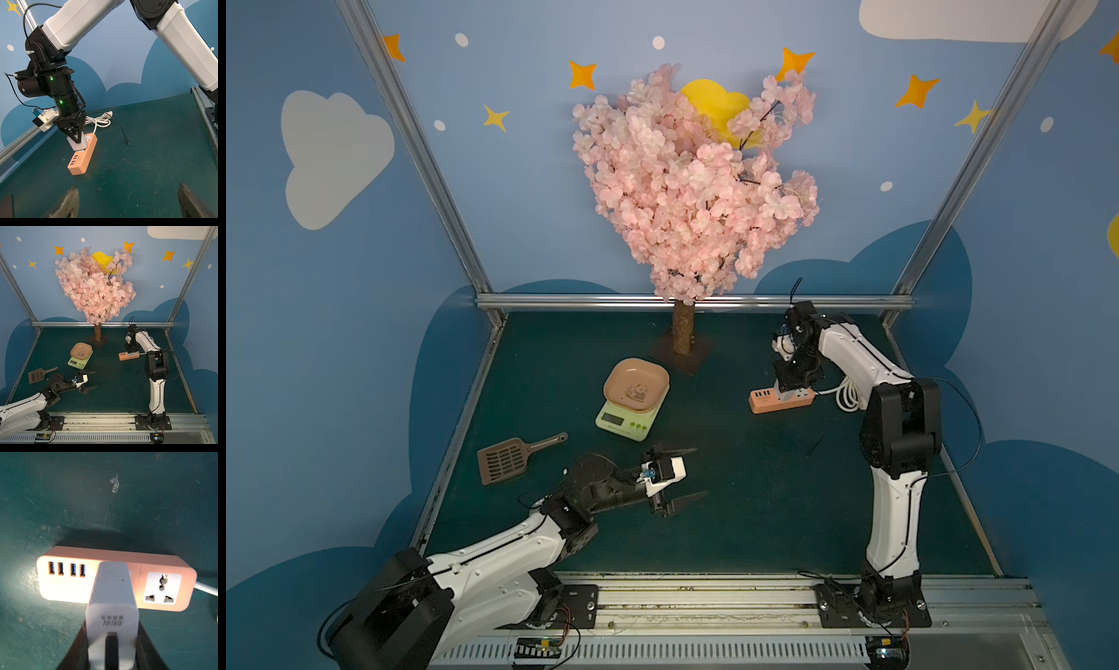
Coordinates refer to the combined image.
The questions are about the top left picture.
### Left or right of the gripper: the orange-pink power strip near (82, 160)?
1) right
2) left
2

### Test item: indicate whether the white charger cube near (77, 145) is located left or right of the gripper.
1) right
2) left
2

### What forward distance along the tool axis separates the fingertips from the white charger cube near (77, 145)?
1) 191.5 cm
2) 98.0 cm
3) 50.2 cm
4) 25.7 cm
4

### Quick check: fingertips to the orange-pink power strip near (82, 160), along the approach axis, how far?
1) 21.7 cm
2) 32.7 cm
1

